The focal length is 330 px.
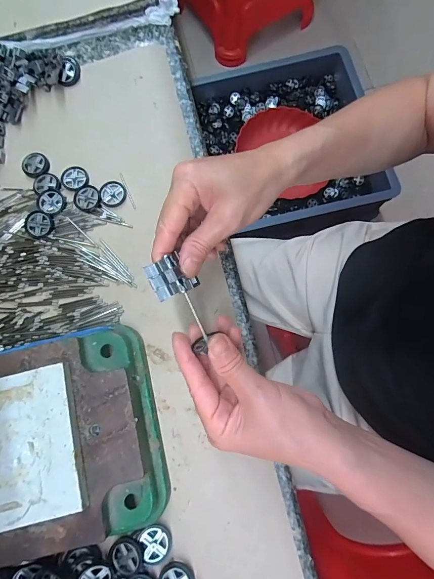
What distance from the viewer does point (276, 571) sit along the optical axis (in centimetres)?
27.0

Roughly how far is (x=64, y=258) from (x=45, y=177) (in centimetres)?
9.2

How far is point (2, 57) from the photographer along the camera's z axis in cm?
36.5

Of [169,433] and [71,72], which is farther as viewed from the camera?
[71,72]

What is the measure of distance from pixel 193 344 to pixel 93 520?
0.148m

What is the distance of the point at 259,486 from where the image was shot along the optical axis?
281 mm

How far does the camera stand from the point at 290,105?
0.846 metres

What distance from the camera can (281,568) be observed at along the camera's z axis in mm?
271

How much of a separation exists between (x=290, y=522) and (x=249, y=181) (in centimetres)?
27.4

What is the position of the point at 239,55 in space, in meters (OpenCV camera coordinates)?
(0.078, -0.807, 1.148)

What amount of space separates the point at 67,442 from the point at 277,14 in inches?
56.81

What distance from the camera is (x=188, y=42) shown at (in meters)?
1.152

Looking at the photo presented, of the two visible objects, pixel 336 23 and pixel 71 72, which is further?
pixel 336 23

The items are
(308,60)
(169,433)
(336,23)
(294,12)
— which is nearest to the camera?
(169,433)

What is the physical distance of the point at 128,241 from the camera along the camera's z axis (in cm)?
33.7

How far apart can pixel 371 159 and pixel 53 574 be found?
17.21 inches

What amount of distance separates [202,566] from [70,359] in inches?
7.91

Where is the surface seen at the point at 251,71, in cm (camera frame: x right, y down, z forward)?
(8.4, -52.8, 80.6)

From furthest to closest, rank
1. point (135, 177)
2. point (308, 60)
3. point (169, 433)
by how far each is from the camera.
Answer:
point (308, 60), point (135, 177), point (169, 433)

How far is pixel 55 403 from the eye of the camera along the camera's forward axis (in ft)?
0.833

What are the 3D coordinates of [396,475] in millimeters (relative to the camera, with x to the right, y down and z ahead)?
(129, 134, 239)

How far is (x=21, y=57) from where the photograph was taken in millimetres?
364

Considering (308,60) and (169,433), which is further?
(308,60)
